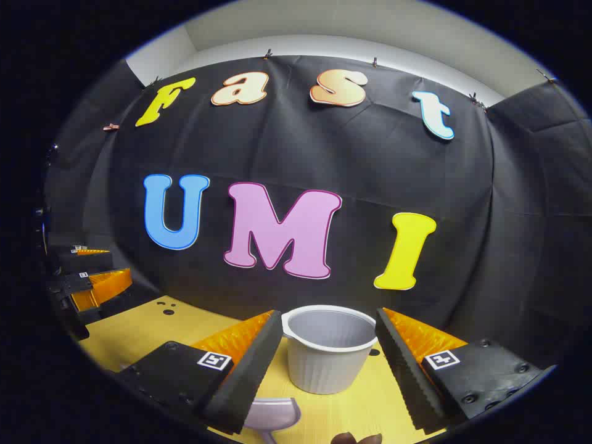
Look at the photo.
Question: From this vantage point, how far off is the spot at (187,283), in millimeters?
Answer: 714 mm.

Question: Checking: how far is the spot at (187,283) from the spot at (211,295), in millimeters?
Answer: 121 mm.

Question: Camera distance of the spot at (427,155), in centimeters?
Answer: 52.0 cm.

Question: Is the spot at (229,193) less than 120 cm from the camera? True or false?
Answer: True.

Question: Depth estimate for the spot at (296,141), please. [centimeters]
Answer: 58.8 cm.

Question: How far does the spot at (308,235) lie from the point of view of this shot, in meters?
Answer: 0.612 m.

